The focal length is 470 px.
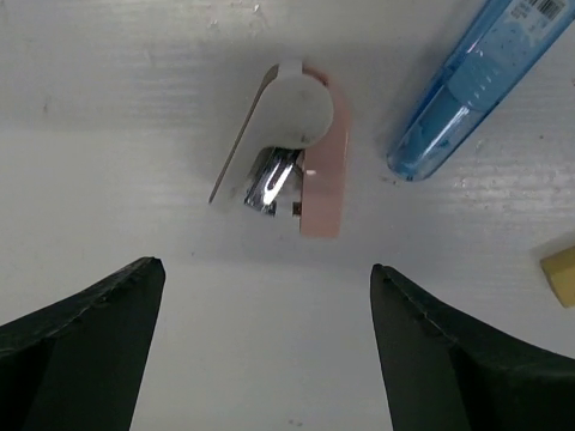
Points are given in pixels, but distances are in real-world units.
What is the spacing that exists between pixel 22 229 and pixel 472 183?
0.204m

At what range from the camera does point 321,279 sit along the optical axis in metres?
0.223

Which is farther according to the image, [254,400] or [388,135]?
[254,400]

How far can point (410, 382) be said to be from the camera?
0.103 metres

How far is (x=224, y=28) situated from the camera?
6.78 inches

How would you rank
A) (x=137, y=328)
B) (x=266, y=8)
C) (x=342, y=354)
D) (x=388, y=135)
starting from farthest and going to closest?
(x=342, y=354) > (x=388, y=135) > (x=266, y=8) > (x=137, y=328)

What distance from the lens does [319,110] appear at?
16.0cm

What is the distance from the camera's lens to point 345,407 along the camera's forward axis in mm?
265

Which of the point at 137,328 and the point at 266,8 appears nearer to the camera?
the point at 137,328

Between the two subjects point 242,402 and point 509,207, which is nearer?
point 509,207

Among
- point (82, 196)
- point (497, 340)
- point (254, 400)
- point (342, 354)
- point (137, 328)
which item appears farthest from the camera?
point (254, 400)

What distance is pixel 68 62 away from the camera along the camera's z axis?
181mm

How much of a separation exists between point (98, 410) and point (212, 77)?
0.410 ft

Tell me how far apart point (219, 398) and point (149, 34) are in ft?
0.642

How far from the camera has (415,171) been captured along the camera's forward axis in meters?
0.184

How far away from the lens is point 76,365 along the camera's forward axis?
0.091 metres

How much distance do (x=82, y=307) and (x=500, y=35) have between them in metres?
0.152

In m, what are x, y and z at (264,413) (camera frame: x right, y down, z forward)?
(-0.014, 0.115, 0.271)

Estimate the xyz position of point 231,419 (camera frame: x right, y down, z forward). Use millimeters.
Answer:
(-33, 121, 276)

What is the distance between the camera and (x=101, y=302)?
105mm

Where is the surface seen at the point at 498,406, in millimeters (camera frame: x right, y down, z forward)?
(28, 25, 61)

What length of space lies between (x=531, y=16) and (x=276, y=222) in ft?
0.401
